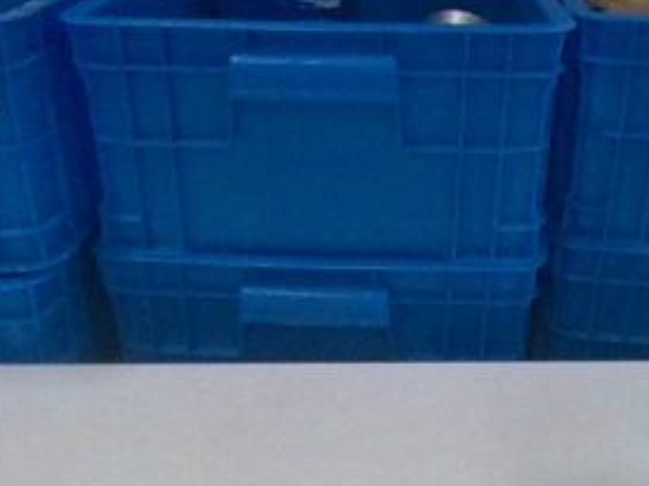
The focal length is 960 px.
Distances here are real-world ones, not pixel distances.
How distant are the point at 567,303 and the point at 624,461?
7.71 inches

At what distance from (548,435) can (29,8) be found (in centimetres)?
39.2

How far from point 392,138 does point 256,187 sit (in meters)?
0.096

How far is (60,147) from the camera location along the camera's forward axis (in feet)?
2.086

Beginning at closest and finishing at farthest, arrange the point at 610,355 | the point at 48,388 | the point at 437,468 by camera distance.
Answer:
1. the point at 437,468
2. the point at 48,388
3. the point at 610,355

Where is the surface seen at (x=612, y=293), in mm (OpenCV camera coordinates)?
(210, 37, 688)

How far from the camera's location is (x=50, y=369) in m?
0.627

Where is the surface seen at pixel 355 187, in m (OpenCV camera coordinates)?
(0.021, -0.035, 0.635)

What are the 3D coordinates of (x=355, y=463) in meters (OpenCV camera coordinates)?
(0.017, 0.124, 0.528)

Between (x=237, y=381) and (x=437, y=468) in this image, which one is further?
(x=237, y=381)

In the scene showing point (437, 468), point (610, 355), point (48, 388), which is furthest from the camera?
point (610, 355)

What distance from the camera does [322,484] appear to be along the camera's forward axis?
0.511 meters

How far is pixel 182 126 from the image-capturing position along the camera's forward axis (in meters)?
0.628

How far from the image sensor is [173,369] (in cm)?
62.5

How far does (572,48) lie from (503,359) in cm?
21.9

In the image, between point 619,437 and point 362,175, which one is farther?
point 362,175

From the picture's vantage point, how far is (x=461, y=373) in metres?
0.611

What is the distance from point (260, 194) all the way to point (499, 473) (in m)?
0.245

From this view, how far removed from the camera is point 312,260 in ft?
2.154

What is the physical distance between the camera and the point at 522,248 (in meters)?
0.649

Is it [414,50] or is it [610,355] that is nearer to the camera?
[414,50]

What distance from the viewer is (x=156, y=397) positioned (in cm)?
59.5

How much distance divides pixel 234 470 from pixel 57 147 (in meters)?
0.246
